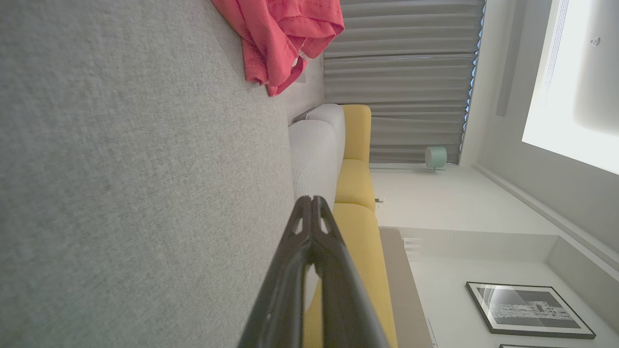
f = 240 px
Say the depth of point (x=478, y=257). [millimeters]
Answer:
1979
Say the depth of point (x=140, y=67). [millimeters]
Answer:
126
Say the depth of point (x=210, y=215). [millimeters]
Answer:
188
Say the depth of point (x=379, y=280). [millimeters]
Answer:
1069
